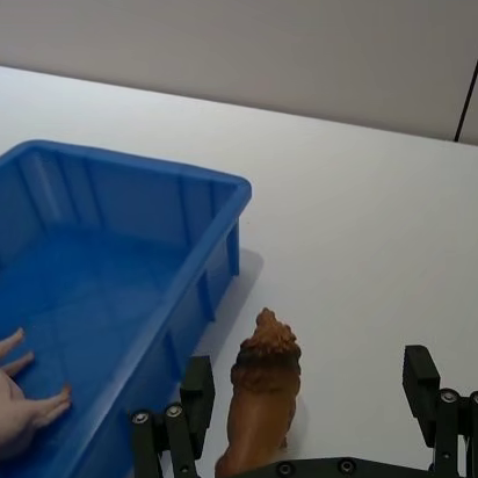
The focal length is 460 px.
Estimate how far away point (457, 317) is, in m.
0.323
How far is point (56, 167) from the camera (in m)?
0.339
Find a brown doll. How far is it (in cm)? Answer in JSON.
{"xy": [262, 391], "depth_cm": 20.9}
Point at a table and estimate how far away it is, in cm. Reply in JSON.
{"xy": [448, 237], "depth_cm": 38.9}
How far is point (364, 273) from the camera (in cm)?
35.3
